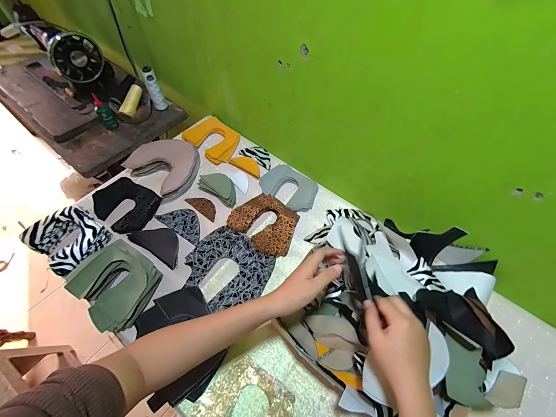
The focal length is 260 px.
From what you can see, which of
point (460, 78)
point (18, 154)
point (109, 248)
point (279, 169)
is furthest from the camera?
point (18, 154)

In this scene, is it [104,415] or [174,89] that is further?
[174,89]

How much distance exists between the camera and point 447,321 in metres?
0.44

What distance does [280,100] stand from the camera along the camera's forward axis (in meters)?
0.66

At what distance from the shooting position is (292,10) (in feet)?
1.56

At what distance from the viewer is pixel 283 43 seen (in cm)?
53.1

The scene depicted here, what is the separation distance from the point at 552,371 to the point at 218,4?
3.369 ft

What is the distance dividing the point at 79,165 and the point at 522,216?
1.08m

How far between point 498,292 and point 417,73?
1.691 feet

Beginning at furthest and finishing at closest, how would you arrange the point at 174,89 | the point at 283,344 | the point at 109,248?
1. the point at 174,89
2. the point at 109,248
3. the point at 283,344

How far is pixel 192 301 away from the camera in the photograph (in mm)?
566

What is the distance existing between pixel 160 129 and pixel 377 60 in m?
0.71

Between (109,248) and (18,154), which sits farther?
(18,154)

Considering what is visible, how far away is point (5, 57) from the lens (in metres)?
1.01

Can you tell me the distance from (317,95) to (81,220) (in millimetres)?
636

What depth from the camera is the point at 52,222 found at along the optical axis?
2.029ft

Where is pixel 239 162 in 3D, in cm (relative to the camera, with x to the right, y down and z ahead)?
(-11.7, -14.0, 79.1)

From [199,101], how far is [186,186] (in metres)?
0.36

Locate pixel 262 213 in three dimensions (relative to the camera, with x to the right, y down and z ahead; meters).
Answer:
(-0.043, 0.014, 0.703)

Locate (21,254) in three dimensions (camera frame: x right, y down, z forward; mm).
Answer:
(-1336, 239, 1348)

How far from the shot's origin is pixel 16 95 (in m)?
0.88

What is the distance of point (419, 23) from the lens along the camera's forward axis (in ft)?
1.25
